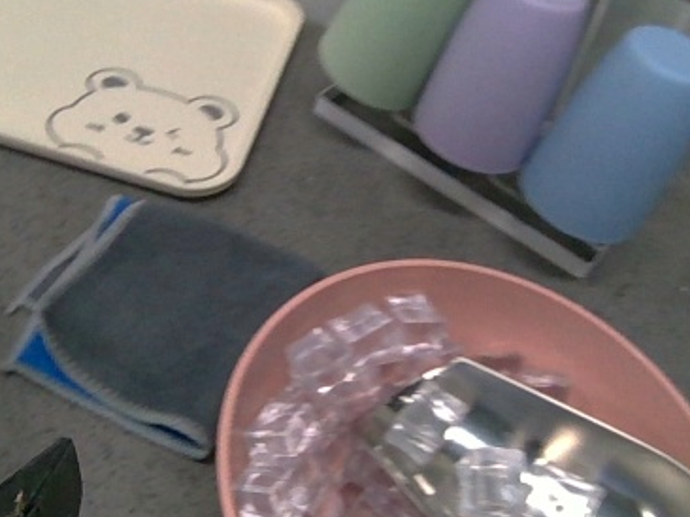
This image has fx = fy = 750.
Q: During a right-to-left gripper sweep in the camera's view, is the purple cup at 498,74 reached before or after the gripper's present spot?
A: before
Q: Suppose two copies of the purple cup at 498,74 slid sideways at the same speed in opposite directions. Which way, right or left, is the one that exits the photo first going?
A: right
